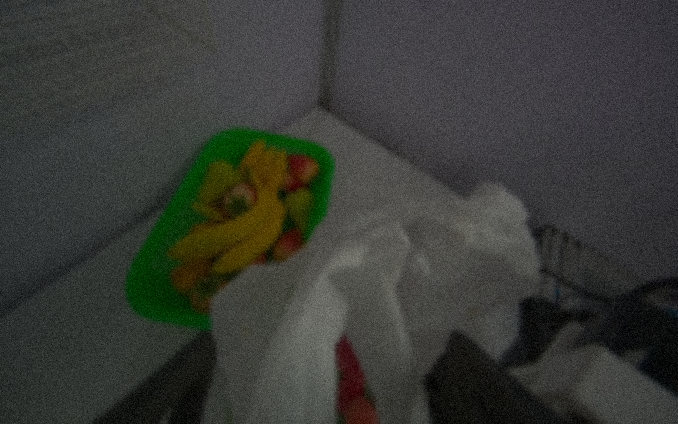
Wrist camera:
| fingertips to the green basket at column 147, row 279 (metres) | 0.38 |
